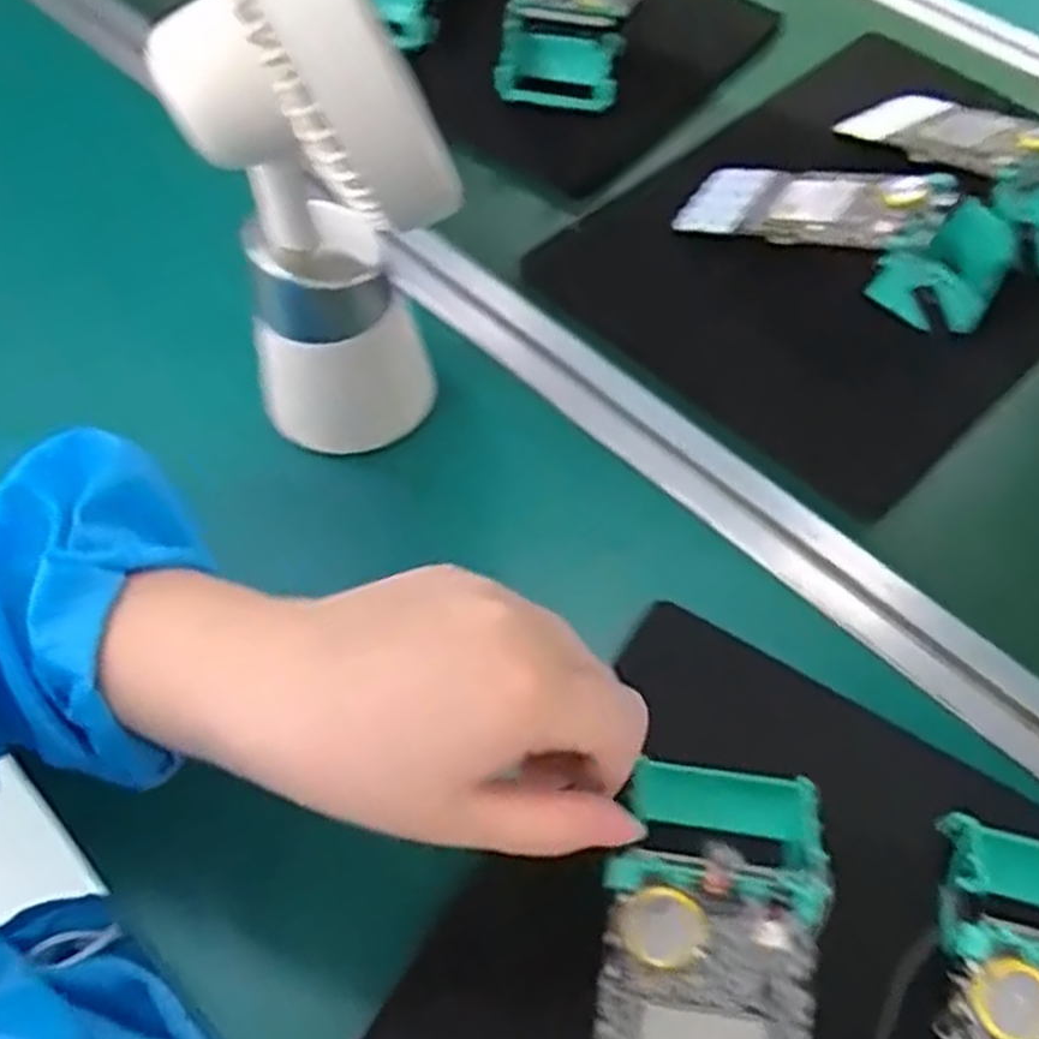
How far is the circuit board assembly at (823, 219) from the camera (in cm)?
53.7
